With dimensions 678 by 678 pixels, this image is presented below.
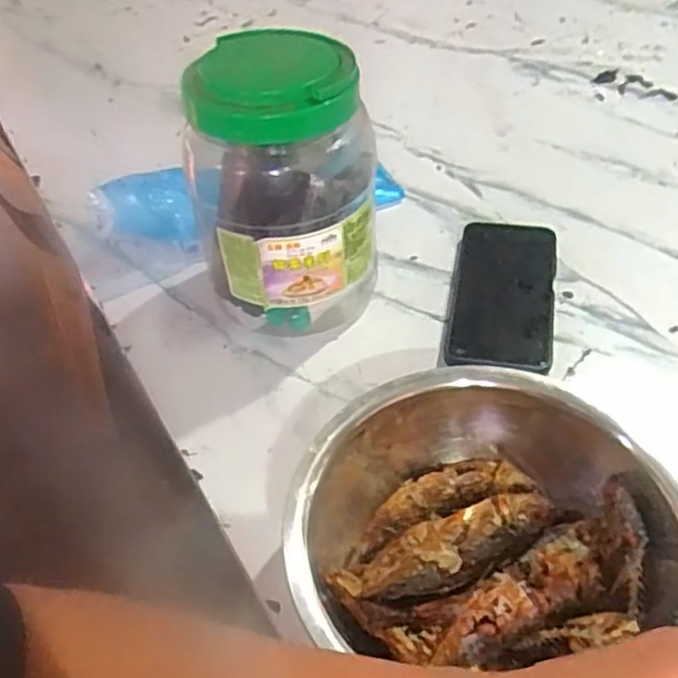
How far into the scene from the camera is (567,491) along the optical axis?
1.426 ft

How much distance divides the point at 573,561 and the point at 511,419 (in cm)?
9.4

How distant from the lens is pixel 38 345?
153.5 cm

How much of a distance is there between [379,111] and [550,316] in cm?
37.7

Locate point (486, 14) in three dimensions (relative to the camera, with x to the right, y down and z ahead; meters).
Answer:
(0.210, -0.464, 1.012)

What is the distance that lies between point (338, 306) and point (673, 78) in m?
0.57

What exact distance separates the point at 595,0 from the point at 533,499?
0.87 meters

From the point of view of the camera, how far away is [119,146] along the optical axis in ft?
2.66

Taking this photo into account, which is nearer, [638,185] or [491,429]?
[491,429]

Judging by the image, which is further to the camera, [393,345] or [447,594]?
[393,345]

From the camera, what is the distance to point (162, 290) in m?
0.62

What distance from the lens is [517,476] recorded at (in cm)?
44.5

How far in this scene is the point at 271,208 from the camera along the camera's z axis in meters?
0.49

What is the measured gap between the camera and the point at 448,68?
90.0 centimetres

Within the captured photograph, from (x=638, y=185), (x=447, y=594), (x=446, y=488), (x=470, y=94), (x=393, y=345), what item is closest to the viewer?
(x=447, y=594)

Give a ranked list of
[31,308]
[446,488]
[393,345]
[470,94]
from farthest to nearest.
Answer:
[31,308]
[470,94]
[393,345]
[446,488]

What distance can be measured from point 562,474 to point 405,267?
0.817ft

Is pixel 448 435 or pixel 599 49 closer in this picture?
pixel 448 435

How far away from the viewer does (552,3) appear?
40.12 inches

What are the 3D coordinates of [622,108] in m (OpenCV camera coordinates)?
(0.314, -0.256, 0.789)

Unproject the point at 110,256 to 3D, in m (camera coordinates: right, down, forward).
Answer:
(-0.215, -0.077, 0.642)

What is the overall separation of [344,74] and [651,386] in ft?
1.02

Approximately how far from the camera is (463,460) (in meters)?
0.46
